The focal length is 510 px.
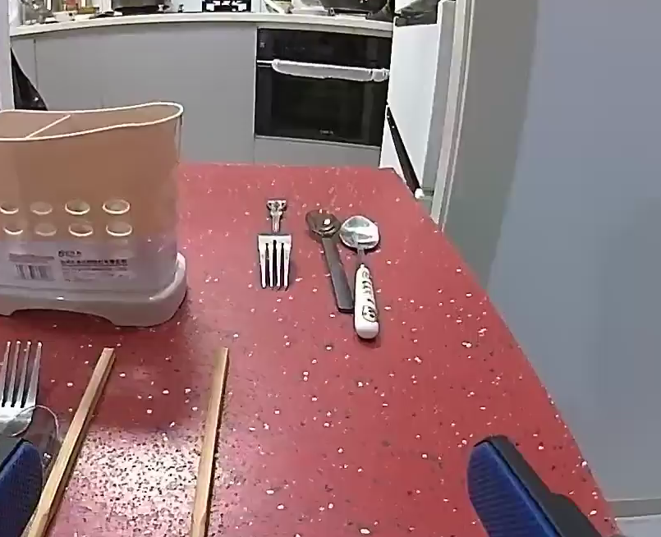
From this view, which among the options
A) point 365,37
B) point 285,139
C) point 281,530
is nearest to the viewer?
point 281,530

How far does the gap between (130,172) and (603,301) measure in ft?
1.930

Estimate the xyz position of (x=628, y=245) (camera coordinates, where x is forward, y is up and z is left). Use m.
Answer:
(0.561, 0.034, -0.381)

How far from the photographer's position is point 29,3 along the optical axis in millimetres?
1981

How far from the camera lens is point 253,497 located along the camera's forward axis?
8.13 inches

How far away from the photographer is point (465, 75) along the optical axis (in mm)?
497

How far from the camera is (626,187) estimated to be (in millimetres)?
530

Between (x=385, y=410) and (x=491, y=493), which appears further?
(x=385, y=410)

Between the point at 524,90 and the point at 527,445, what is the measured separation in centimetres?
38.9

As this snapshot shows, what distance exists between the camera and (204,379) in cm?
27.4

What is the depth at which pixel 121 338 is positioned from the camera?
29.7 cm

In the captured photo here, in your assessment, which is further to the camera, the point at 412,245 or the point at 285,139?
the point at 285,139

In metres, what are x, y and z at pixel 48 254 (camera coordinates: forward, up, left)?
(0.283, 0.011, 0.177)

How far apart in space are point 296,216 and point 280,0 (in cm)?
206.8

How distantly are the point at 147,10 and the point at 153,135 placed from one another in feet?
7.131

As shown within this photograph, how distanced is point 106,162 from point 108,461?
162 mm

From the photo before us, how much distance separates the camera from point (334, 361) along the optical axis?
30.3 cm

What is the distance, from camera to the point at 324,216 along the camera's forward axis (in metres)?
0.482

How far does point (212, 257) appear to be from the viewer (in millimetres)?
408

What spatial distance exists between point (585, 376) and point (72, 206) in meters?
0.679

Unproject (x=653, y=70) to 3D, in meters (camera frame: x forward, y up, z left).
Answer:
(0.465, 0.229, -0.381)

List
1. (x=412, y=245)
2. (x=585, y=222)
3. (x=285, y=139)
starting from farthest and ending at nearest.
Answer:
(x=285, y=139)
(x=585, y=222)
(x=412, y=245)
